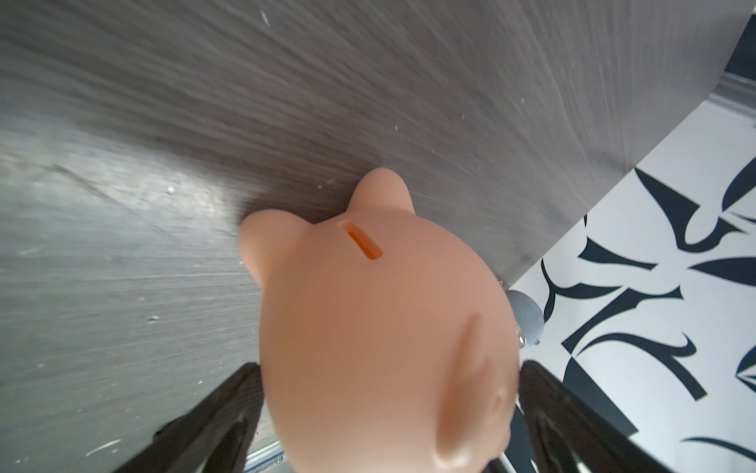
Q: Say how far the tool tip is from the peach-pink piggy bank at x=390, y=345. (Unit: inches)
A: Roughly 1.1 inches.
